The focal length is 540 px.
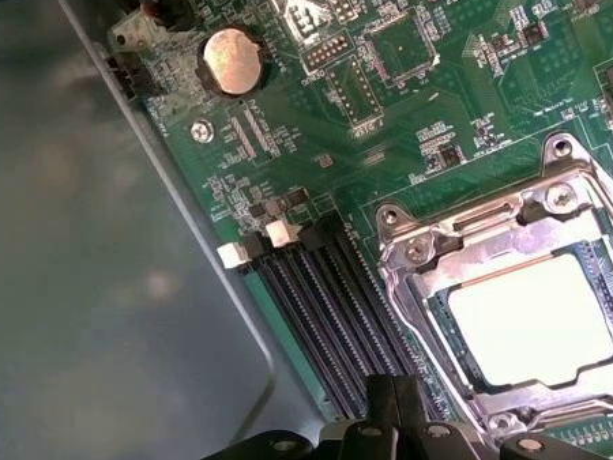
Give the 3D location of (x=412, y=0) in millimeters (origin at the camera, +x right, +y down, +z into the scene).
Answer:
(30, -65, 149)

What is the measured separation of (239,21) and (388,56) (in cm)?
4.9

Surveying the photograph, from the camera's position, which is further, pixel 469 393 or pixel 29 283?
pixel 469 393

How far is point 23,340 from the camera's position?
5.18 inches

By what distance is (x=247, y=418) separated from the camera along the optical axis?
0.185 metres

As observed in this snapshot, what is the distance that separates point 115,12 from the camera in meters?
0.193

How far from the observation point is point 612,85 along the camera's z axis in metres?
0.123

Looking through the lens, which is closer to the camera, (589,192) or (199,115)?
(589,192)

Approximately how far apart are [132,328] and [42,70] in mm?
82

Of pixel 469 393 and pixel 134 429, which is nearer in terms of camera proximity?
pixel 134 429

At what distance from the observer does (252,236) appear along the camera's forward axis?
175mm

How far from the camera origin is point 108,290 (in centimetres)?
15.7

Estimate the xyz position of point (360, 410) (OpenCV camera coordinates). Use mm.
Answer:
(21, 70, 207)

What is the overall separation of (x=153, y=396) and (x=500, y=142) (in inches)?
4.92

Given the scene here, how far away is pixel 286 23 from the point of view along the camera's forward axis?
16.4cm

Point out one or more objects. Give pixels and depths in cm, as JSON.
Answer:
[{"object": "round coin battery", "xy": [230, 64], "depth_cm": 17.0}]

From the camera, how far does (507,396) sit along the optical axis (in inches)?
6.96

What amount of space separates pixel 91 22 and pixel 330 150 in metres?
0.092
